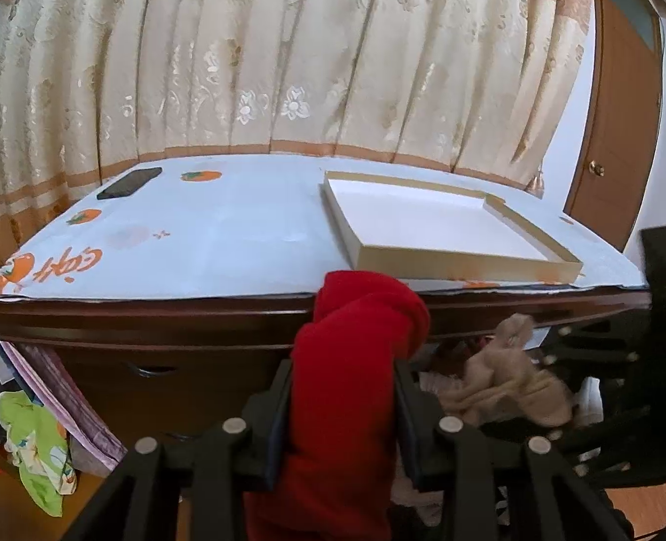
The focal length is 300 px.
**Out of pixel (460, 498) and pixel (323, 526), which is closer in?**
pixel (460, 498)

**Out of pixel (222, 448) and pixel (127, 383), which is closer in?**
pixel (222, 448)

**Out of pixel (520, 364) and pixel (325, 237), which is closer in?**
pixel (520, 364)

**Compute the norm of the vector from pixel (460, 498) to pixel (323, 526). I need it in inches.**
1.9

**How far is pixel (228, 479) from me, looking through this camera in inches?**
2.2

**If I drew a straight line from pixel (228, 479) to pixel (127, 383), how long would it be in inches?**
13.5

